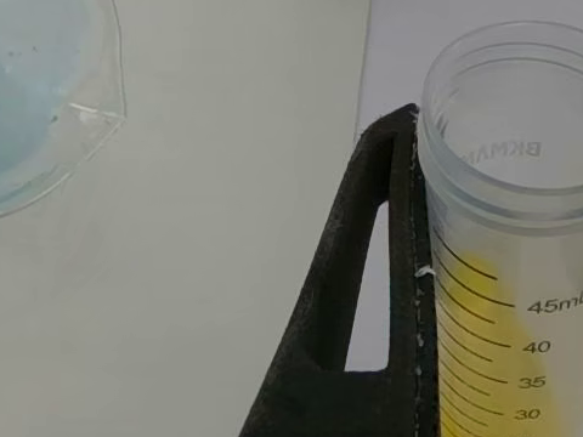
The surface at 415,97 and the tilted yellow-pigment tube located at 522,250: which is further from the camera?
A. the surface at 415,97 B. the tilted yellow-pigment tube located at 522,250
A.
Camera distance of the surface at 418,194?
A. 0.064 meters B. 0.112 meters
B.
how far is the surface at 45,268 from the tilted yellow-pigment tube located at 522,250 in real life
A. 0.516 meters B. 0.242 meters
B.
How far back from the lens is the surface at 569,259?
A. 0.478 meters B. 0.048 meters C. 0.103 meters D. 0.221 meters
C.
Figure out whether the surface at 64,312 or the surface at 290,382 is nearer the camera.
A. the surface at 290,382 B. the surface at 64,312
A.
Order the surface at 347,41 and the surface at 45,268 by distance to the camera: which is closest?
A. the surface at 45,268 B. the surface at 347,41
A.
